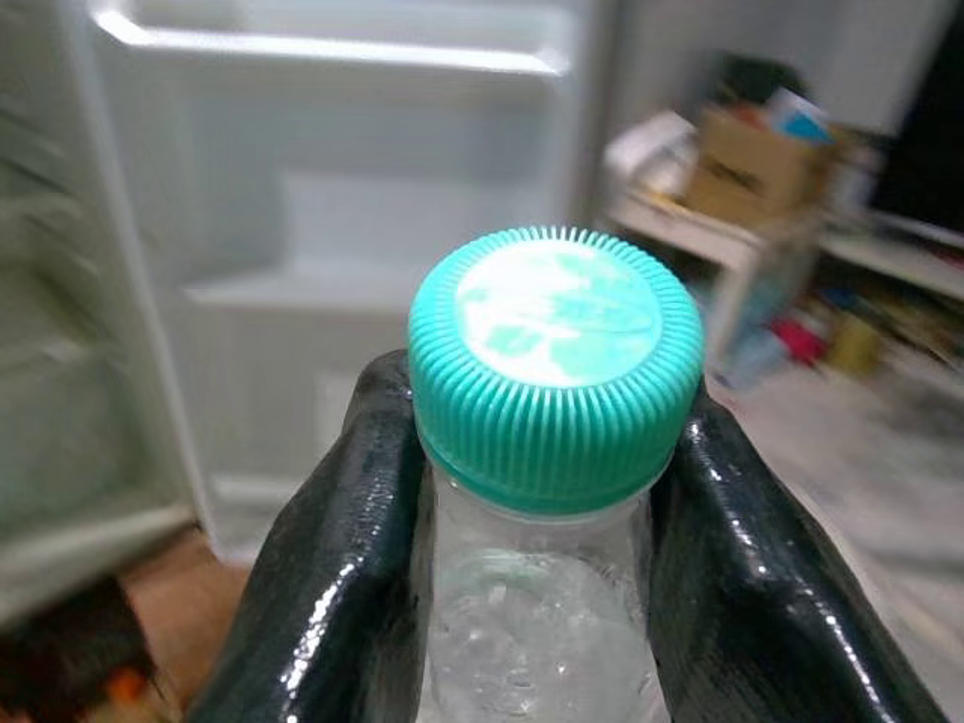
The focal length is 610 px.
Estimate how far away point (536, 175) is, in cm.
50.8
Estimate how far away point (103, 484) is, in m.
0.814
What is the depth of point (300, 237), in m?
0.551
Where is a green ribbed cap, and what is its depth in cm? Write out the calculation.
Position in the image: (558, 338)
Edges: (411, 371), (701, 371)
Size in the image = 701 - 411 = 290 px
True size ≈ 3.2 cm
Distance from the camera = focal length × true size / size in the image = 610 × 3.2 / 290 = 6.7 cm
